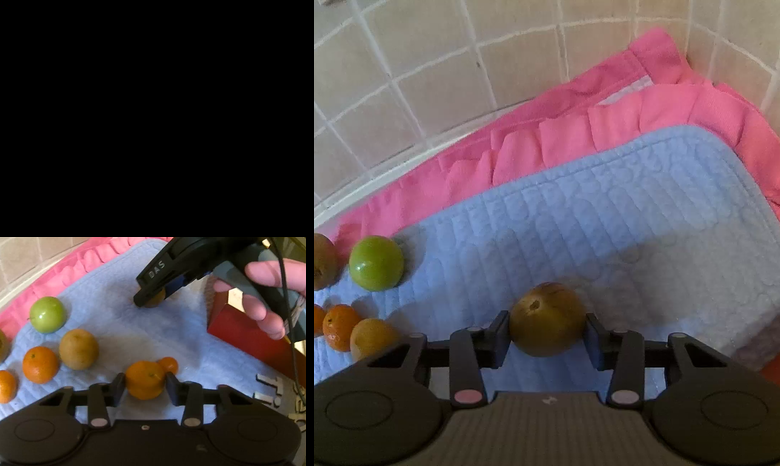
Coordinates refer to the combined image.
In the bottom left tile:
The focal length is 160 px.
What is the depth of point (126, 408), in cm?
14.9
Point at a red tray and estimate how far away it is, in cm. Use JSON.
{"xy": [251, 334], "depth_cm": 19.2}
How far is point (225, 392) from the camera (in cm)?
8.1
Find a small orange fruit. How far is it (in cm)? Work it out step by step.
Location: (168, 364)
Endpoints: (163, 357), (177, 372)
Span in pixels = sqrt((177 - 163)**2 + (372 - 357)**2) = 21 px
True span ~ 2.2 cm
Distance from the camera = focal length * true span / span in pixels = 160 * 2.2 / 21 = 16.8 cm
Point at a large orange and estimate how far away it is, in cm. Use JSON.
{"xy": [145, 379], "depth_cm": 13.0}
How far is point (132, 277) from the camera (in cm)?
27.2
